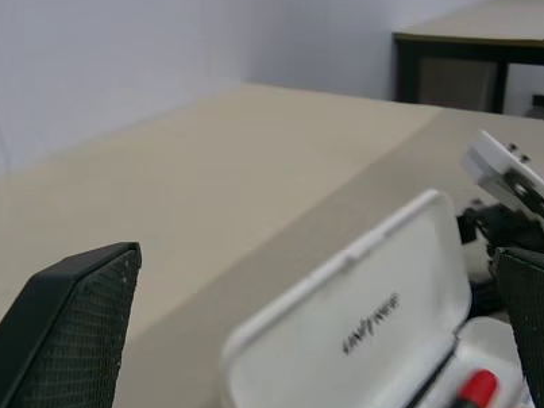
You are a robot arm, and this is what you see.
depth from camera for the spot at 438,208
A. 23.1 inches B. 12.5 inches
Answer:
B.
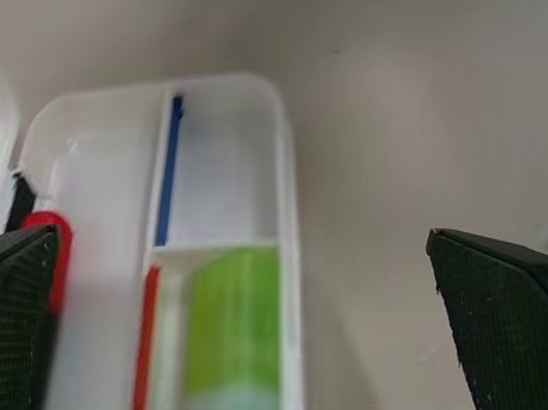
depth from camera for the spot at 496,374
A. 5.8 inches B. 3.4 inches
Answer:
B.
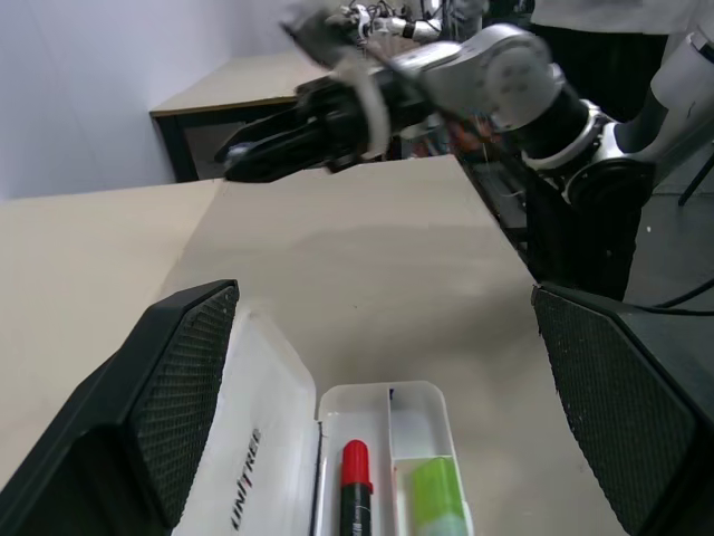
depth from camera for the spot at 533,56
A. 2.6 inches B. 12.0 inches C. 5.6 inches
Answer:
B.
